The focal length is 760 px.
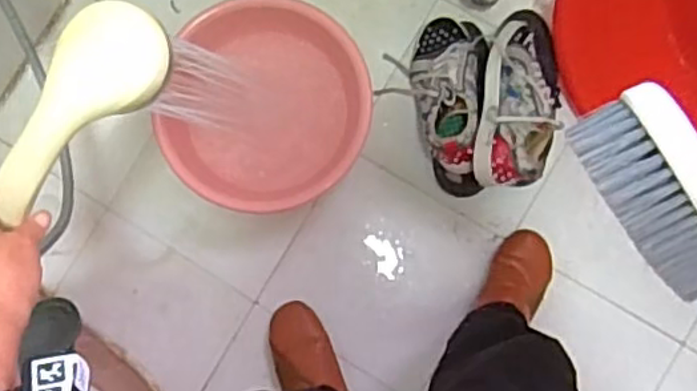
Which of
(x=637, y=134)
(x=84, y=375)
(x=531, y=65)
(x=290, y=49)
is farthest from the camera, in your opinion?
(x=290, y=49)

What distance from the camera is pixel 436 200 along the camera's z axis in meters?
1.286

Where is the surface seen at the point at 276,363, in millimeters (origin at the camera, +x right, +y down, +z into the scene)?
(-120, 273, 1253)

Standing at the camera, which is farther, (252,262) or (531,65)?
(252,262)

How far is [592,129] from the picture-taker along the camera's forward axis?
262 millimetres

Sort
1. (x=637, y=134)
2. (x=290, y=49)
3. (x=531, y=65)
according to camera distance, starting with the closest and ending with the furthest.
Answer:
(x=637, y=134) < (x=531, y=65) < (x=290, y=49)

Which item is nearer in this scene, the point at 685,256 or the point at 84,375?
the point at 685,256

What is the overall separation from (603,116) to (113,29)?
13.60 inches

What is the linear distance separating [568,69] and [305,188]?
460 mm

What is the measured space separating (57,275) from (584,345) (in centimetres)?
86.3

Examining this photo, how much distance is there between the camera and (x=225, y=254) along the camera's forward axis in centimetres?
127.6

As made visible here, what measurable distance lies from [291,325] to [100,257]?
0.348 meters

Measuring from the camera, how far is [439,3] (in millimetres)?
1305

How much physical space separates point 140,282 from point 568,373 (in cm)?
71.7

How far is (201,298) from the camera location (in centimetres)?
127.4

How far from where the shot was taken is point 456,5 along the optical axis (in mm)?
1301

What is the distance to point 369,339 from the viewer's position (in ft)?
4.220

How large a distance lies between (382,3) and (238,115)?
1.046 feet

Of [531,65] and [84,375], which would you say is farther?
[531,65]

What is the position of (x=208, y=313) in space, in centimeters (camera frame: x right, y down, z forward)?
(-23.7, 19.7, 127.3)

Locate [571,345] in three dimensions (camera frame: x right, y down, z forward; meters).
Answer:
(0.347, 0.234, 1.272)

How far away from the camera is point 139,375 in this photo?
4.072ft

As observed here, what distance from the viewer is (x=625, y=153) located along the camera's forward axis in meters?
0.253
